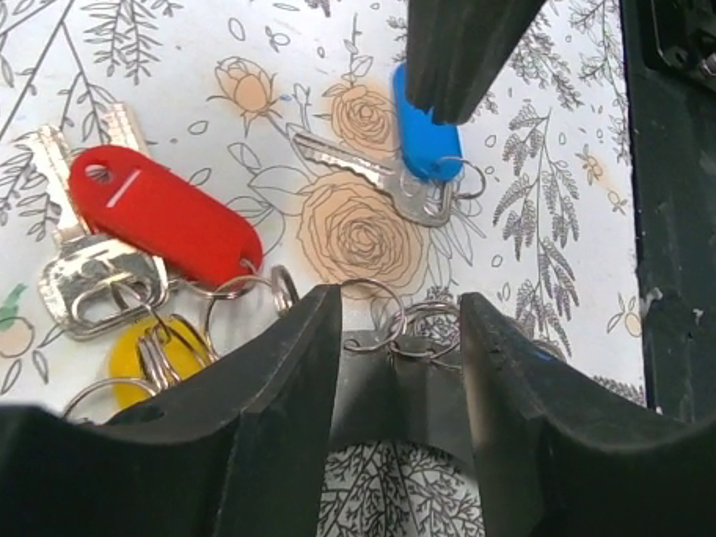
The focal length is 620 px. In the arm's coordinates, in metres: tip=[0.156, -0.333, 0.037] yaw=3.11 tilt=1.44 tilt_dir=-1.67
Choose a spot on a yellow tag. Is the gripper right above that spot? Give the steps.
Yellow tag: pixel (124, 365)
Going straight down, the gripper lands at: (364, 330)
Gap right in the picture ~ -0.056 m
Gap up in the picture ~ -0.020 m
Picture right, in the arm's axes = (cos(yaw), sin(yaw)) = (cos(3.11), sin(3.11)) = (-1.000, 0.032)
Picture up, in the arm's axes = (-sin(yaw), cos(yaw)) = (-0.032, -1.000)
Move = gap right * picture right + gap up * picture up = -0.056 * (-1.000, 0.032) + (-0.020) * (-0.032, -1.000) = (0.057, 0.018) m
Target = tip + move = (0.156, -0.333) + (0.057, 0.018) = (0.213, -0.315) m
Distance to move = sqrt(0.057**2 + 0.018**2) = 0.060 m
Lined up (within 0.02 m)? 0.060 >= 0.02, so no
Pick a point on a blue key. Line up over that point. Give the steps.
Blue key: pixel (427, 143)
Going straight down, the gripper lands at: (364, 330)
Gap right in the picture ~ 0.016 m
Gap up in the picture ~ 0.064 m
Picture right, in the arm's axes = (cos(yaw), sin(yaw)) = (cos(3.11), sin(3.11)) = (-1.000, 0.032)
Picture up, in the arm's axes = (-sin(yaw), cos(yaw)) = (-0.032, -1.000)
Move = gap right * picture right + gap up * picture up = 0.016 * (-1.000, 0.032) + 0.064 * (-0.032, -1.000) = (-0.018, -0.063) m
Target = tip + move = (0.156, -0.333) + (-0.018, -0.063) = (0.138, -0.396) m
Distance to move = sqrt((-0.018)**2 + (-0.063)**2) = 0.066 m
Lined up to begin with (within 0.02 m)? 0.066 >= 0.02, so no
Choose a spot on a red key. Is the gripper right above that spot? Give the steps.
Red key: pixel (127, 195)
Going straight down, the gripper lands at: (364, 330)
Gap right in the picture ~ -0.065 m
Gap up in the picture ~ 0.018 m
Picture right, in the arm's axes = (cos(yaw), sin(yaw)) = (cos(3.11), sin(3.11)) = (-1.000, 0.032)
Picture up, in the arm's axes = (-sin(yaw), cos(yaw)) = (-0.032, -1.000)
Move = gap right * picture right + gap up * picture up = -0.065 * (-1.000, 0.032) + 0.018 * (-0.032, -1.000) = (0.064, -0.020) m
Target = tip + move = (0.156, -0.333) + (0.064, -0.020) = (0.220, -0.353) m
Distance to move = sqrt(0.064**2 + (-0.020)**2) = 0.067 m
Lined up (within 0.02 m)? 0.067 >= 0.02, so no
